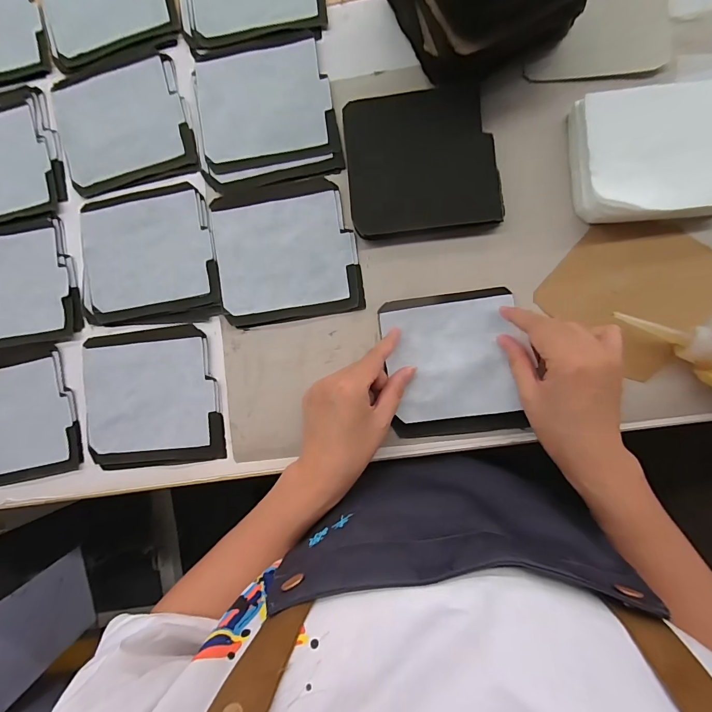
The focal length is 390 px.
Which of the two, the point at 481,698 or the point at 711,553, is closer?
the point at 481,698

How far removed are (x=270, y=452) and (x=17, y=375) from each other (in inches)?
11.26

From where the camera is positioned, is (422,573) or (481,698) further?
(422,573)

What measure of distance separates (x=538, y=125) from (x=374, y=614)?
0.425 metres

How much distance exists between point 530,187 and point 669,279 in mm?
148

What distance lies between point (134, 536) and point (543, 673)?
1007mm

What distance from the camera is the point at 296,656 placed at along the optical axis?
19.8cm

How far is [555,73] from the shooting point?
1.194ft

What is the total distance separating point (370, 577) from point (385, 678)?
1.94 inches

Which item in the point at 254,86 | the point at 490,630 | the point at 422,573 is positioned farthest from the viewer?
the point at 254,86

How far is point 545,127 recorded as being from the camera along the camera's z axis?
1.195 ft

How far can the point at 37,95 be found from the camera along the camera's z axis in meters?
0.406

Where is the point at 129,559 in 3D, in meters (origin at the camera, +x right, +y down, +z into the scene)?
(-0.538, 0.485, 0.917)

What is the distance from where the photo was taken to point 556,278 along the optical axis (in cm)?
36.0

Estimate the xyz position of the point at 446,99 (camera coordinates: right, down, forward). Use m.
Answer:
(0.087, -0.245, 0.369)

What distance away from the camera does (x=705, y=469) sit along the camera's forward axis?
0.595 meters

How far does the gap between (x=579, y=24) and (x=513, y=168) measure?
0.145 m

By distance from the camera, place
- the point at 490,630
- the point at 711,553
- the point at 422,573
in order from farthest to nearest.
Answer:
the point at 711,553, the point at 422,573, the point at 490,630

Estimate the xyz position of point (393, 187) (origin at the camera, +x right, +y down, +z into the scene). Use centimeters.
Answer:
(3.6, -16.0, 36.7)

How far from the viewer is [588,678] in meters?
0.189

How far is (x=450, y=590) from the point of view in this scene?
0.217m

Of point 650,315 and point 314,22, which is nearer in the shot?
point 650,315

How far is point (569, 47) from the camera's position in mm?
362
